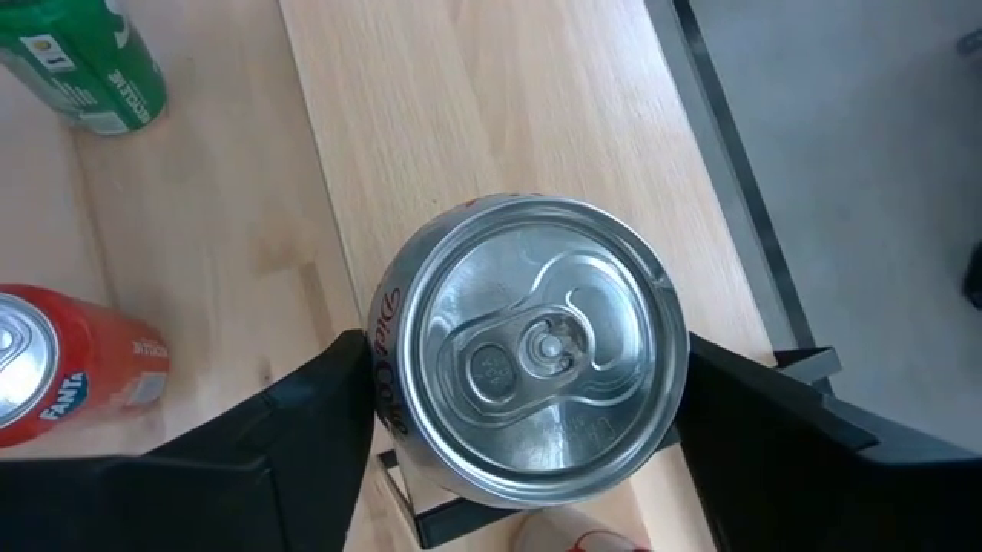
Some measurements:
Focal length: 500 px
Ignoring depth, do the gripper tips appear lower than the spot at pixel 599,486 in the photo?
No
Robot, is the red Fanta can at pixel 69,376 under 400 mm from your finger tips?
Yes
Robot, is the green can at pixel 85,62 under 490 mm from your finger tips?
Yes
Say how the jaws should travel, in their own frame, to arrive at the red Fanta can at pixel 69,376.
Left: 176 mm, then down: 51 mm, then forward: 71 mm
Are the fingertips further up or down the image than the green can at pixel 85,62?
Down
